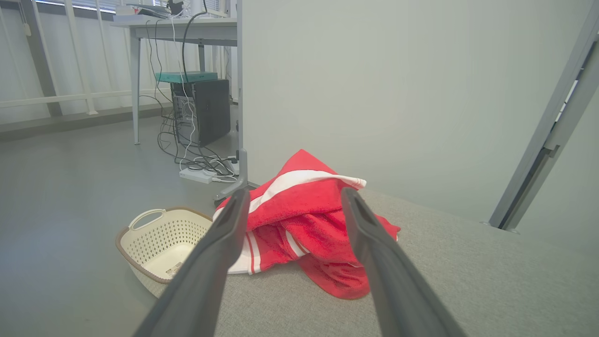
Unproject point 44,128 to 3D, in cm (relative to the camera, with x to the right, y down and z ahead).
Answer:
(-211.1, -41.1, 177.6)

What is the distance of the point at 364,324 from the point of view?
0.796 feet

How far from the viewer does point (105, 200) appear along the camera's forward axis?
41.21 inches

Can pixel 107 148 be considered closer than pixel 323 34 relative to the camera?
No

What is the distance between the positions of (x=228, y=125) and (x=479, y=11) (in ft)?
6.23

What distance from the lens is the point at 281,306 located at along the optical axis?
0.854 feet

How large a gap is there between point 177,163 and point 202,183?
34.1cm

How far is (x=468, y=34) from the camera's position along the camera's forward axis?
55.7 centimetres

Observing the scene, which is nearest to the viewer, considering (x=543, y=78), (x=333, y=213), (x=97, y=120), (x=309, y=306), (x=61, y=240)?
(x=309, y=306)

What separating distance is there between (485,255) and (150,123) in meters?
2.67

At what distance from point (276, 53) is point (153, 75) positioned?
2.36 meters

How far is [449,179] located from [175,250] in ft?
3.04

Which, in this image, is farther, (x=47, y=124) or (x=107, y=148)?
(x=47, y=124)

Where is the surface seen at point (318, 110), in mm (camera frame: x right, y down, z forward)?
(67, -243, 829)

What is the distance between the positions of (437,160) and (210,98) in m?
1.62

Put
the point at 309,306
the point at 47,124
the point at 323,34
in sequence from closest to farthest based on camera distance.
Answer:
the point at 309,306 < the point at 323,34 < the point at 47,124

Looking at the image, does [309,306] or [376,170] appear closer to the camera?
[309,306]

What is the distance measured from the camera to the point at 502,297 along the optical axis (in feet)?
0.90

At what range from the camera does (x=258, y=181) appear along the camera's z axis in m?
1.11

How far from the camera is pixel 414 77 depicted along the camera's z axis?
649 millimetres

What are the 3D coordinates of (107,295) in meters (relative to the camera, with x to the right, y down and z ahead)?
(-0.557, 0.339, 0.635)

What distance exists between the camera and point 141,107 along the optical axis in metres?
2.47

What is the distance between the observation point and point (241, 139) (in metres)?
1.06
